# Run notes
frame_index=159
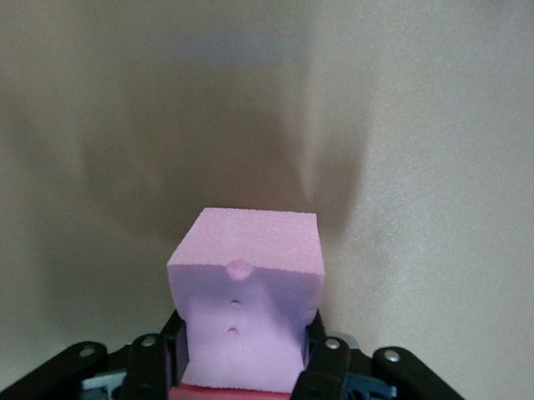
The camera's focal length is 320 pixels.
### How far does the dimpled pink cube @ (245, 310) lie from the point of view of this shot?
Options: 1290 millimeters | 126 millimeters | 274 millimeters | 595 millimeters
126 millimeters

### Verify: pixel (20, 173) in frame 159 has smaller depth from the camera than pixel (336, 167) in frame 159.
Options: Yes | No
No

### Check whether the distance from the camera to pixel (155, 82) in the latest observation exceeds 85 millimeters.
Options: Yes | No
Yes

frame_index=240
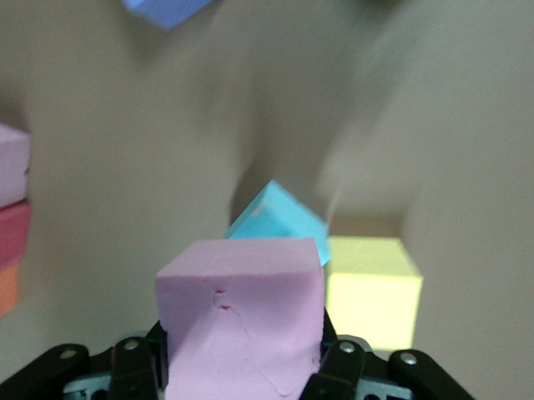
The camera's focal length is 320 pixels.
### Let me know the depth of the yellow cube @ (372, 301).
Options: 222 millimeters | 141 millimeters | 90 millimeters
222 millimeters

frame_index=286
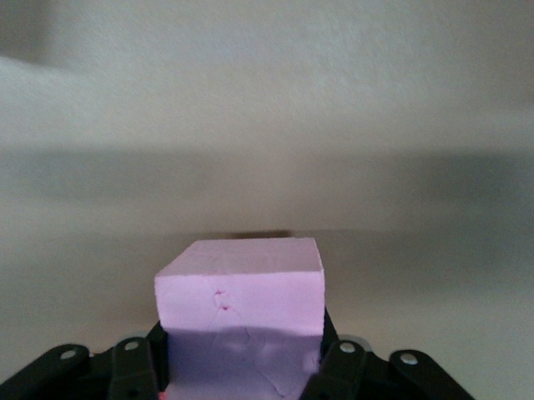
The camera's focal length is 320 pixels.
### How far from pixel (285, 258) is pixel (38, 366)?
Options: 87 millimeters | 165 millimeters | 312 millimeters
87 millimeters

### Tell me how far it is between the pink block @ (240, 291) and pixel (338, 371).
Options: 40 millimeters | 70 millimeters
40 millimeters

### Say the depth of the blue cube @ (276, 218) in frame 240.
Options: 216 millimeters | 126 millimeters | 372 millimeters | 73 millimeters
216 millimeters

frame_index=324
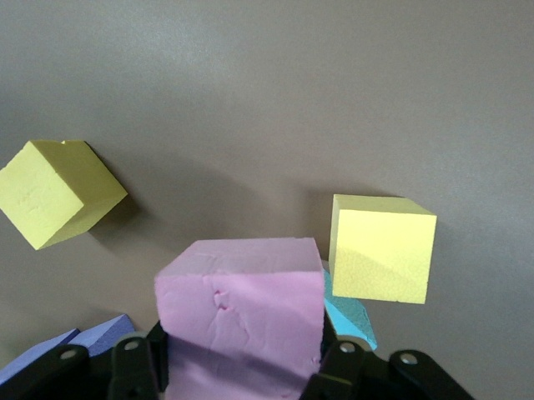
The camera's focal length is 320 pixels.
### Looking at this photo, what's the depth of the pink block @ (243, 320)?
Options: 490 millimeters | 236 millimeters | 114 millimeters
114 millimeters

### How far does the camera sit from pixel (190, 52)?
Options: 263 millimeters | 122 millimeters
263 millimeters

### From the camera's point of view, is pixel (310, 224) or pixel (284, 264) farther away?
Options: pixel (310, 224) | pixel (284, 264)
pixel (310, 224)

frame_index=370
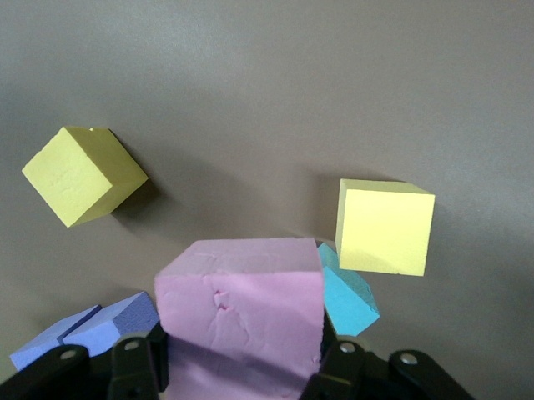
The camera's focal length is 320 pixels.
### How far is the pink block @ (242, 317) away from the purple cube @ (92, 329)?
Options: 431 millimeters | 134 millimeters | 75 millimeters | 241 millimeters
241 millimeters

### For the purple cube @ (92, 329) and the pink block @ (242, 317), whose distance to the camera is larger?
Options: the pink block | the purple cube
the purple cube

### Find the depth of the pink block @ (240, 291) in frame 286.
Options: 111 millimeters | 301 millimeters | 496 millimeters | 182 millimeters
111 millimeters

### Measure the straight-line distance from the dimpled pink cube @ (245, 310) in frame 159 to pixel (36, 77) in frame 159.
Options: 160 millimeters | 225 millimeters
160 millimeters

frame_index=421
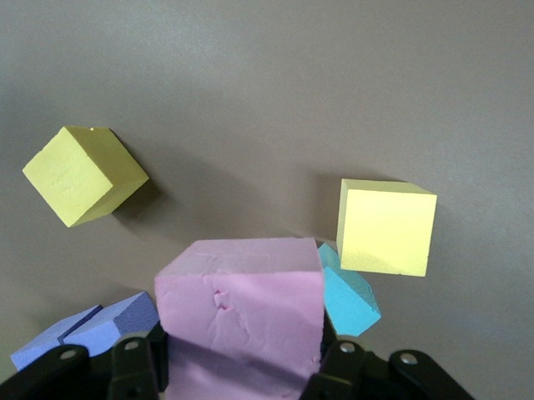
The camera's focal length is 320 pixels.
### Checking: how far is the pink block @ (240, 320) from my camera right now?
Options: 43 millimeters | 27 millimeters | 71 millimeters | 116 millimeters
116 millimeters

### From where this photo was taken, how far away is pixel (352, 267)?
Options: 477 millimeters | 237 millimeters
237 millimeters

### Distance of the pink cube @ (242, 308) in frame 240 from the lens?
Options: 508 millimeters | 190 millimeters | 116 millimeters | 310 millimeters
116 millimeters

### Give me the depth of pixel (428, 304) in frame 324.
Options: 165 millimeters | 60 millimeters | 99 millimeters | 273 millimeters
273 millimeters

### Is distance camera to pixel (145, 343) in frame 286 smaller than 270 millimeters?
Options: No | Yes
Yes

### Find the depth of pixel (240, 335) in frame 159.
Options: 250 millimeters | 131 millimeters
131 millimeters

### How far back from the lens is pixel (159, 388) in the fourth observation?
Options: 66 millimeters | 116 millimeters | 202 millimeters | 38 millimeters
116 millimeters

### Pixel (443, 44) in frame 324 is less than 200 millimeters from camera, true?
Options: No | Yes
No

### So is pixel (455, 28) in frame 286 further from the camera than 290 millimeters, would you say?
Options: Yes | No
No

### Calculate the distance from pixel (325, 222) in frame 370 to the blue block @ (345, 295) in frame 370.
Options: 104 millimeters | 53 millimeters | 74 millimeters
74 millimeters

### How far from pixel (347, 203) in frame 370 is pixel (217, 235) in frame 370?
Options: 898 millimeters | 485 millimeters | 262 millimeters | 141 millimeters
141 millimeters

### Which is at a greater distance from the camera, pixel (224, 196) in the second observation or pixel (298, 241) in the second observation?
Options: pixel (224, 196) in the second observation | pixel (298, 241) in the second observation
pixel (224, 196) in the second observation

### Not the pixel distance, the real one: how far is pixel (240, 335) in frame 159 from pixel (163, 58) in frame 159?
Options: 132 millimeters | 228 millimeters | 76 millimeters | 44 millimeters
132 millimeters

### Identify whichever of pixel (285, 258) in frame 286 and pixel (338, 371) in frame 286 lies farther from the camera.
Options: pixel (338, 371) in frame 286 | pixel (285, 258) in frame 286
pixel (285, 258) in frame 286

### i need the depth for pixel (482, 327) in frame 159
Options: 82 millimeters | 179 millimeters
179 millimeters

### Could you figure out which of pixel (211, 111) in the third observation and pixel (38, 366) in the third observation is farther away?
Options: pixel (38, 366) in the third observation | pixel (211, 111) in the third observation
pixel (211, 111) in the third observation

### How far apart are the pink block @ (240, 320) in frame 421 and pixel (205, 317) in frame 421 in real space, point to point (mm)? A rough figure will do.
13 millimeters

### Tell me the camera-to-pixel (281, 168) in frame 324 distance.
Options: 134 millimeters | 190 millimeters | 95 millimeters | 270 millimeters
270 millimeters

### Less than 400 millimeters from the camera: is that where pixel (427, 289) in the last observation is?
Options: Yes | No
Yes

